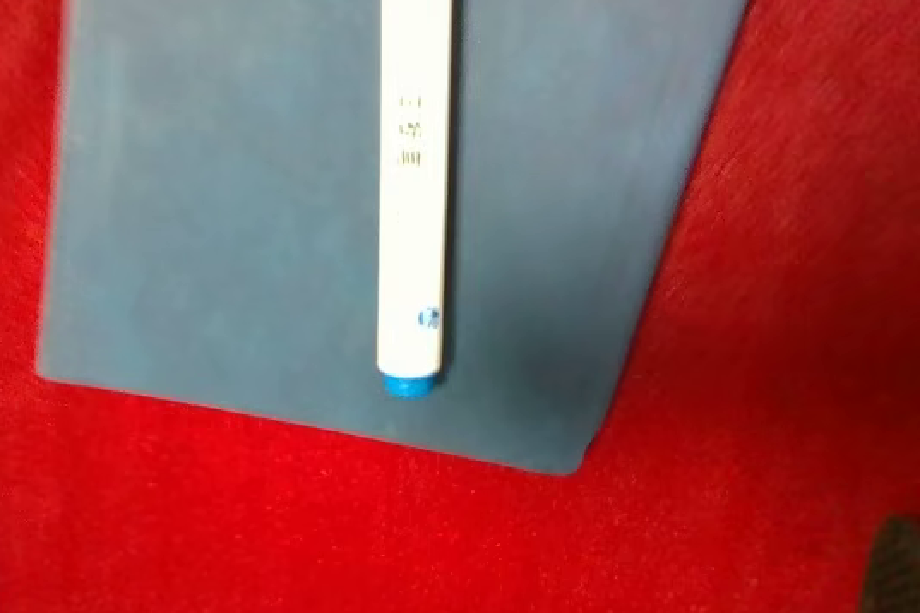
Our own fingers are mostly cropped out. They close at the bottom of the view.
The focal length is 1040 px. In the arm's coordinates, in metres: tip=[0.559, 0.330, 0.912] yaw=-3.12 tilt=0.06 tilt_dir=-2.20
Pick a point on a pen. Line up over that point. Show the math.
Pen: pixel (417, 173)
Going straight down, the gripper lands at: (369, 264)
Offset right in the picture ≈ 0.012 m
Offset up in the picture ≈ 0.026 m
Picture right, in the arm's axes = (cos(yaw), sin(yaw)) = (cos(-3.12), sin(-3.12)) = (-1.000, -0.022)
Picture up, in the arm's axes = (-sin(yaw), cos(yaw)) = (0.022, -1.000)
Move = offset right · picture right + offset up · picture up = 0.012 · (-1.000, -0.022) + 0.026 · (0.022, -1.000) = (-0.011, -0.026) m
Goal = tip + move = (0.559, 0.330) + (-0.011, -0.026) = (0.548, 0.304) m
Length of the move = √((-0.011)² + (-0.026)²) = 0.028 m
Lined up already (within 0.02 m)? 0.028 ≥ 0.02, so no
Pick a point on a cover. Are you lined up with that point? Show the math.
Cover: pixel (201, 190)
Going straight down, the gripper lands at: (369, 264)
Offset right in the picture ≈ -0.042 m
Offset up in the picture ≈ 0.020 m
Picture right, in the arm's axes = (cos(yaw), sin(yaw)) = (cos(-3.12), sin(-3.12)) = (-1.000, -0.022)
Picture up, in the arm's axes = (-sin(yaw), cos(yaw)) = (0.022, -1.000)
Move = offset right · picture right + offset up · picture up = -0.042 · (-1.000, -0.022) + 0.020 · (0.022, -1.000) = (0.042, -0.019) m
Goal = tip + move = (0.559, 0.330) + (0.042, -0.019) = (0.601, 0.311) m
Length of the move = √(0.042² + (-0.019)²) = 0.046 m
Lined up (within 0.02 m)? 0.046 ≥ 0.02, so no
